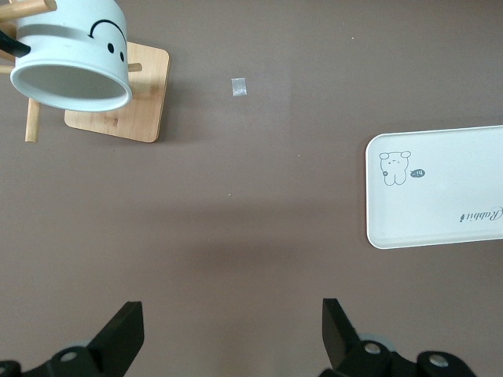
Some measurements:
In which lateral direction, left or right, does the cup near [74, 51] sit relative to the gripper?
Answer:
left
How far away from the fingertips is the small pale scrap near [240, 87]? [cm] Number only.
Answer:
44.6
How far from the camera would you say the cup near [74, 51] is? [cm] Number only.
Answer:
24.2
